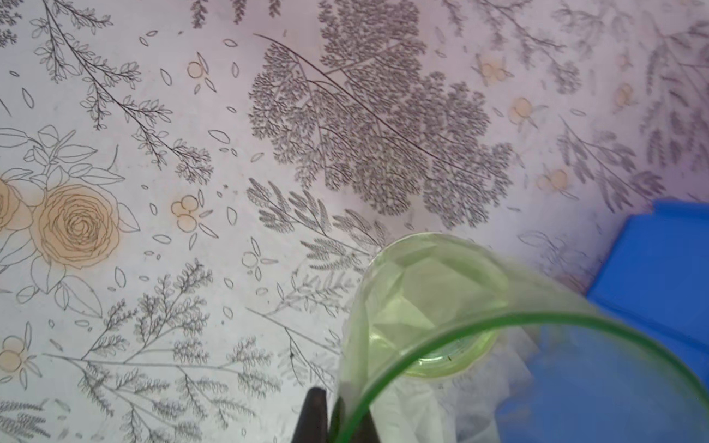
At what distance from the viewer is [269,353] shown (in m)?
0.21

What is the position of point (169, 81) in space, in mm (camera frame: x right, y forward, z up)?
(-92, 174, 65)

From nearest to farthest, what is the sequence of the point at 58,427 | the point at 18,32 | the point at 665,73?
1. the point at 18,32
2. the point at 58,427
3. the point at 665,73

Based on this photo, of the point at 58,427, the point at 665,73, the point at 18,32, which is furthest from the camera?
the point at 665,73

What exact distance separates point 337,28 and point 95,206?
148mm

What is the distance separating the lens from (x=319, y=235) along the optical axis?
20.3 centimetres

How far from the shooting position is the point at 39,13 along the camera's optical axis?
15.7cm

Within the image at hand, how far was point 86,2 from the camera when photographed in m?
0.16

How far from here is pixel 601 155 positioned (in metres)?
0.23

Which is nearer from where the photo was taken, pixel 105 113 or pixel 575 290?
pixel 105 113

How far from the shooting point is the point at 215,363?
20.2 cm

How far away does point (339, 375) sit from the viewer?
0.10 meters

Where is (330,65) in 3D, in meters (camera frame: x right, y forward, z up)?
(-0.013, 0.189, 0.078)

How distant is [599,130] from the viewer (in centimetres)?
22.9

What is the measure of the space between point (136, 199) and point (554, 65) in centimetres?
24.3

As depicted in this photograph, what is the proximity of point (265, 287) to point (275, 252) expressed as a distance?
1.9cm

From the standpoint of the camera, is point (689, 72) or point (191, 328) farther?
point (689, 72)

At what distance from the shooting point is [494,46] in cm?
20.7

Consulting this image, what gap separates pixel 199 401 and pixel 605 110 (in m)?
0.29

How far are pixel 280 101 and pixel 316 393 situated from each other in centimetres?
14.0

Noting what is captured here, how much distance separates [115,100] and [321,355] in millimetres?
166

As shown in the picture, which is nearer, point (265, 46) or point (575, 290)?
point (265, 46)

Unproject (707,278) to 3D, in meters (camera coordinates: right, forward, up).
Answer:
(0.164, 0.181, -0.024)
